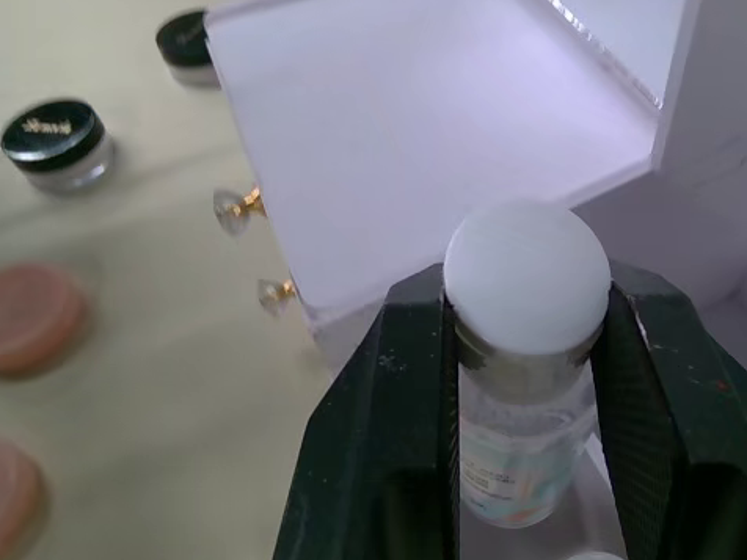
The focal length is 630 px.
[request] How wide is the compact at pixel (58,143) from the gripper's point of view (cm)? Format: JSON
[reply] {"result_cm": 5.1}
[request] What is the depth value of the compact at pixel (58,143) (cm)? Format: JSON
[reply] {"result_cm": 35.6}
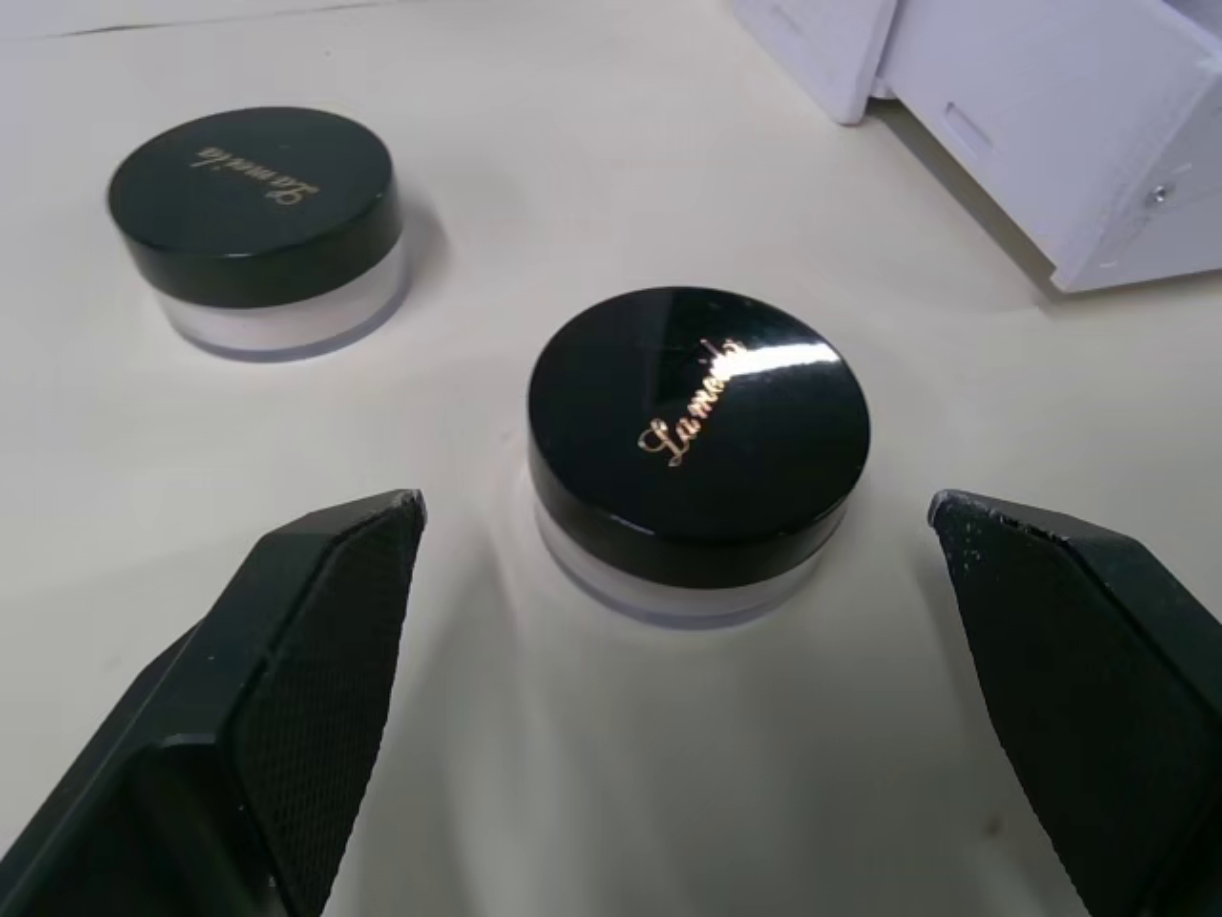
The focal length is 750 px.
[request] What is the depth value of the compact at pixel (701,421) (cm)? Format: JSON
[reply] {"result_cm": 10.6}
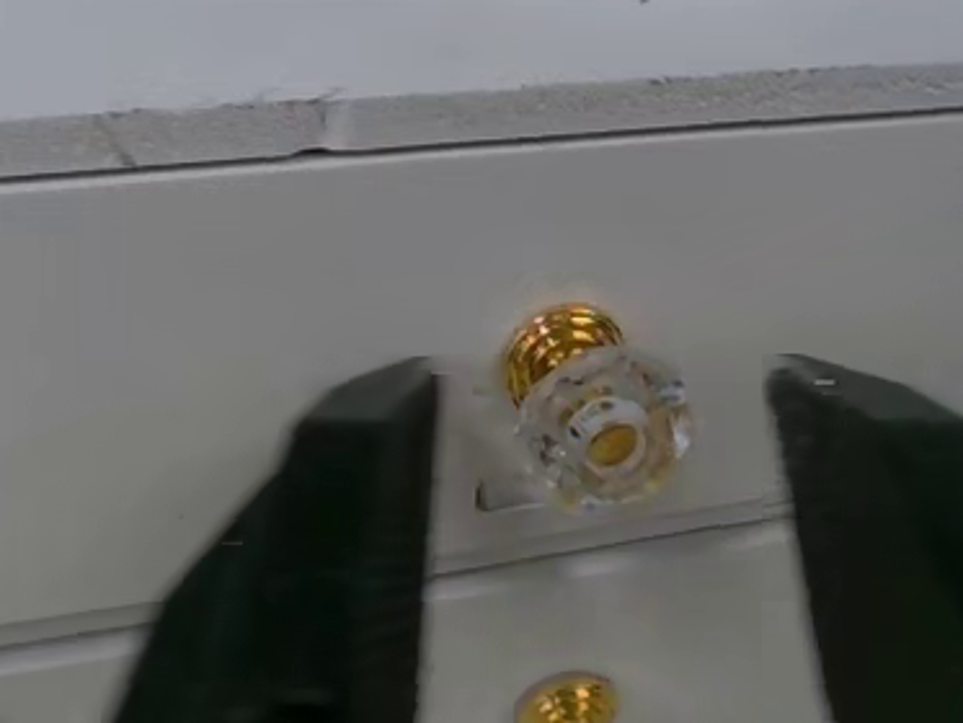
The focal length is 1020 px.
[request] What is the depth value of the knob at pixel (602,427) (cm)? Format: JSON
[reply] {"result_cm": 10.6}
